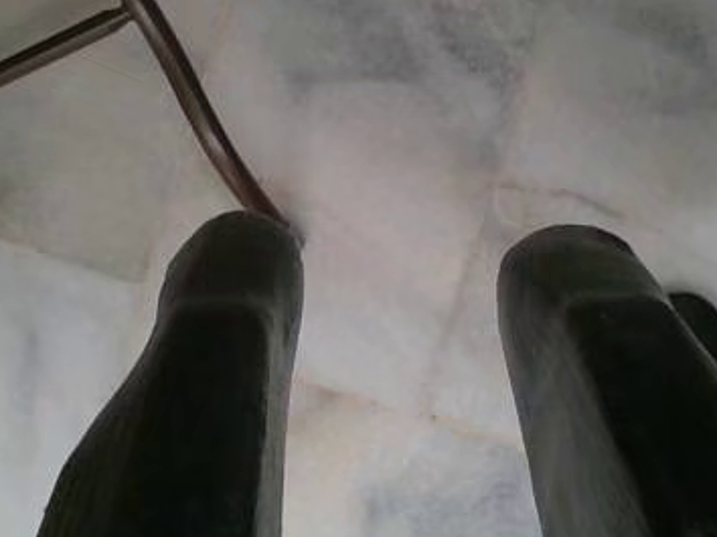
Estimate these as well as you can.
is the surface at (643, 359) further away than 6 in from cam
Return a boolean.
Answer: False
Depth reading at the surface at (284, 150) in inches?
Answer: 27.2
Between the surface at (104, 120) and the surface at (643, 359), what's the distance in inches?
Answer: 28.4
